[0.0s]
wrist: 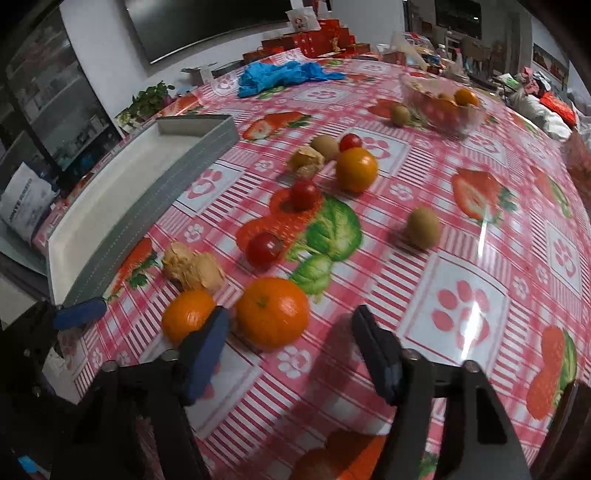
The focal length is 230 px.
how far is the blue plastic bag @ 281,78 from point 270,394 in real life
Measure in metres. 0.467
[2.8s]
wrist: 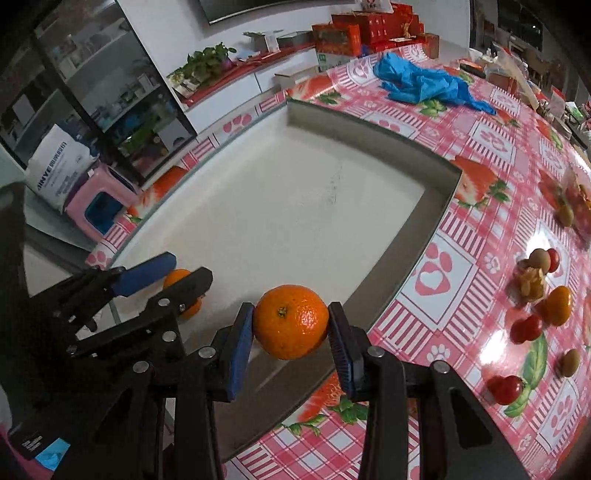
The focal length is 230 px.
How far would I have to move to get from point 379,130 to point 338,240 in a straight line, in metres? 0.116
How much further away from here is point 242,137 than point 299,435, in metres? 0.100
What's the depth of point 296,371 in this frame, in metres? 0.138
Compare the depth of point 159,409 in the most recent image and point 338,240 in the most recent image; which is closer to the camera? point 159,409 in the most recent image
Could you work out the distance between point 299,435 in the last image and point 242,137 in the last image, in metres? 0.275
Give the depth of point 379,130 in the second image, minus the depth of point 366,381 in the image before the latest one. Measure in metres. 0.078
